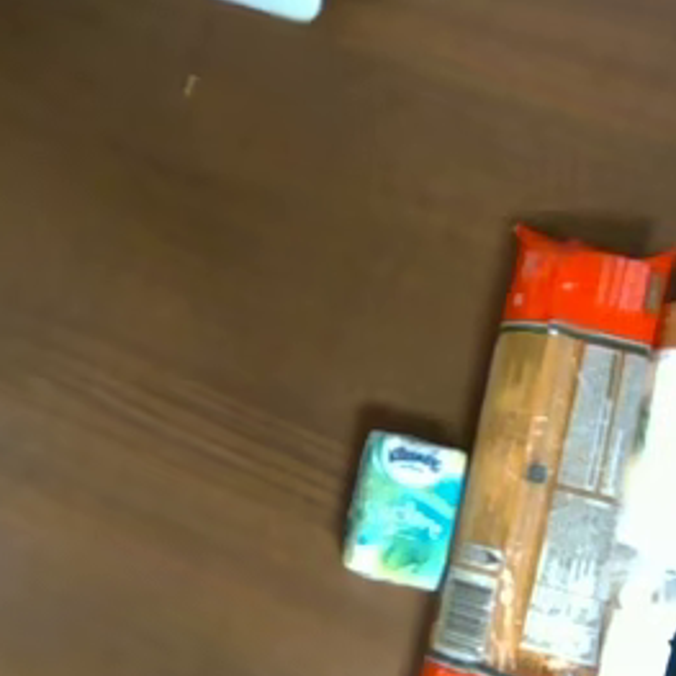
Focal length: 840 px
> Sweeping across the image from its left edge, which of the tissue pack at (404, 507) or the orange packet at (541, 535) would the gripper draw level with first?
The tissue pack
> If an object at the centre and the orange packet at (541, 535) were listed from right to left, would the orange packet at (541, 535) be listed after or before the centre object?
Before
